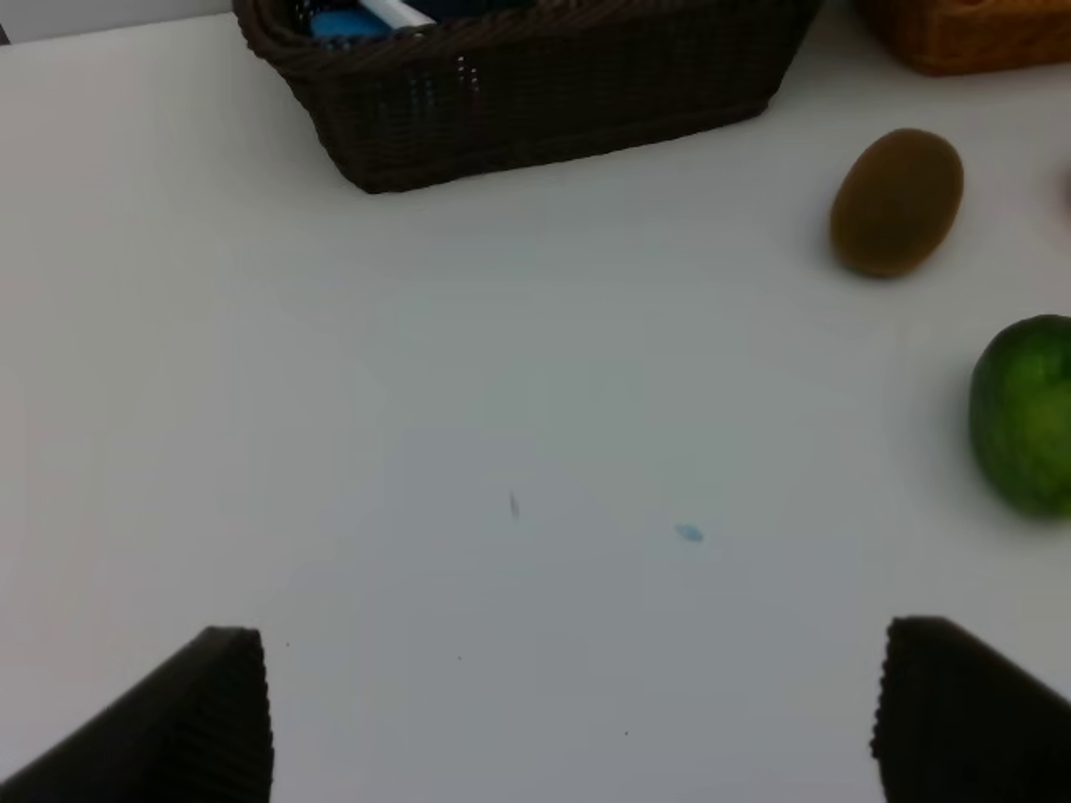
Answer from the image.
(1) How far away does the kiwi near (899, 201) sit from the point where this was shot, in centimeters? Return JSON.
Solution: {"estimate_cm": 46.4}
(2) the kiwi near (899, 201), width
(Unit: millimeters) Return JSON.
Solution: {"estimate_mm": 54}
